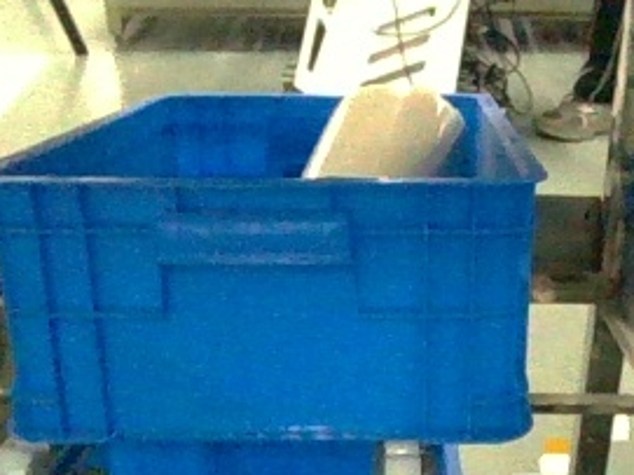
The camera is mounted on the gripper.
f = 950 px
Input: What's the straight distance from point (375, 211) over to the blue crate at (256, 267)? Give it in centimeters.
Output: About 7.4 centimetres.
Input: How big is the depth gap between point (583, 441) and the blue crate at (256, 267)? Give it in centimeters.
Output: Something like 51.5 centimetres.
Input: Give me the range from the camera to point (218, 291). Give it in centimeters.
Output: The camera is 54.4 centimetres from point (218, 291).
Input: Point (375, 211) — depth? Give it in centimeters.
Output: About 52.2 centimetres from the camera.
